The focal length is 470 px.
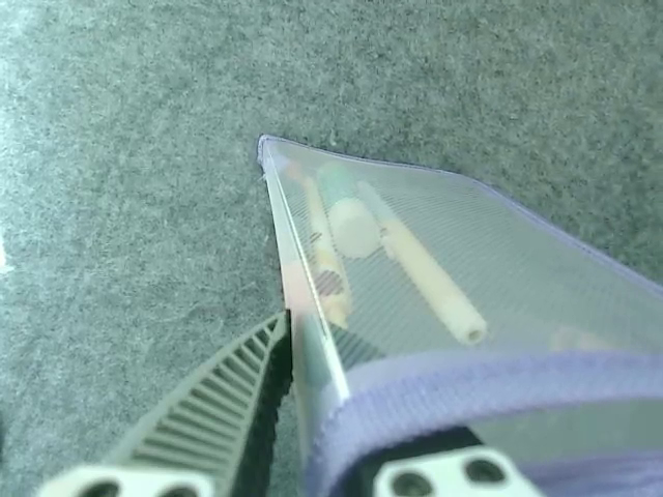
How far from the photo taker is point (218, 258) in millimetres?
242

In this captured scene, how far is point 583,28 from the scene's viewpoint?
26.2 centimetres

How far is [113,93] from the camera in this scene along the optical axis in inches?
8.79

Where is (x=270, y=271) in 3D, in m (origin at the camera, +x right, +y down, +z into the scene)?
(-0.027, 0.015, 0.250)

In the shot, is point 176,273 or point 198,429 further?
point 176,273

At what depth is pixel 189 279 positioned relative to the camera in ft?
0.789

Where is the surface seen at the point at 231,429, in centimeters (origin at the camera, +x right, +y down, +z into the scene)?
(-1.7, 3.5, 8.9)

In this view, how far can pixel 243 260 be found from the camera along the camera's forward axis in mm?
245

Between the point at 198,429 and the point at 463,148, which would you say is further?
the point at 463,148

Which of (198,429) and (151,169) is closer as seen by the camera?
(198,429)

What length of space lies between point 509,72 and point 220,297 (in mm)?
197

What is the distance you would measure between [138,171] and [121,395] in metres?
0.115

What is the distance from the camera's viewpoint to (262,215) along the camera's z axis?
244mm

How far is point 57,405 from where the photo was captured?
9.45 inches

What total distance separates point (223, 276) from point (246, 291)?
0.046 ft

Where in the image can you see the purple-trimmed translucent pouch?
(488, 259)

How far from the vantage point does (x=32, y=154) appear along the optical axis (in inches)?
8.80

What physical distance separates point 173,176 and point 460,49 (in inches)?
6.44
